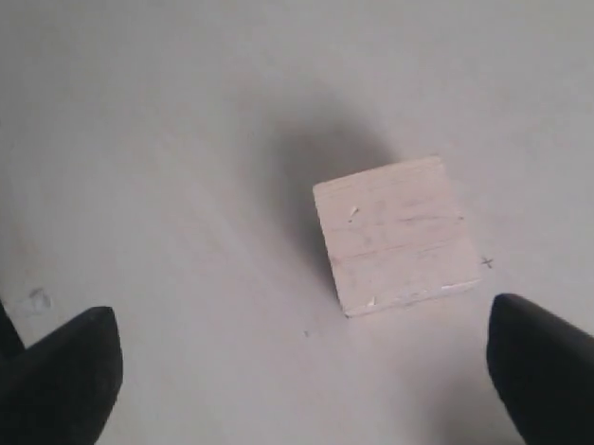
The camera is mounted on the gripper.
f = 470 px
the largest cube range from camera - 27.3 cm
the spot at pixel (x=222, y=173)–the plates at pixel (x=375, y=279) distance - No plates in this image
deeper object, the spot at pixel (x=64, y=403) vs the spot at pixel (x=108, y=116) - The spot at pixel (x=108, y=116)
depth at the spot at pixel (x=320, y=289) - 35.5 cm
